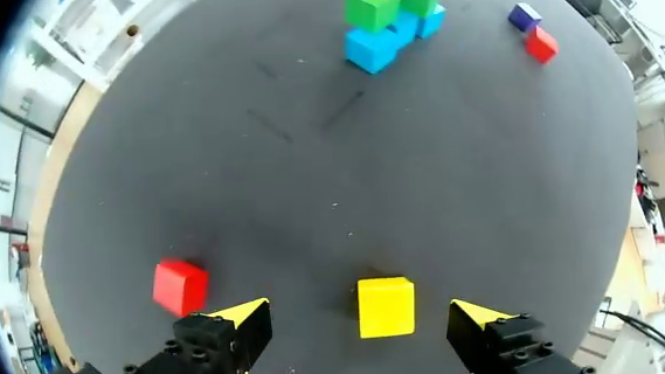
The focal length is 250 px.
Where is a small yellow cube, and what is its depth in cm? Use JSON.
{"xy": [386, 306], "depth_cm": 12.4}
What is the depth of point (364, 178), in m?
0.166
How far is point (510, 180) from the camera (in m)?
0.169
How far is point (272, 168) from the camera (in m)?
0.165
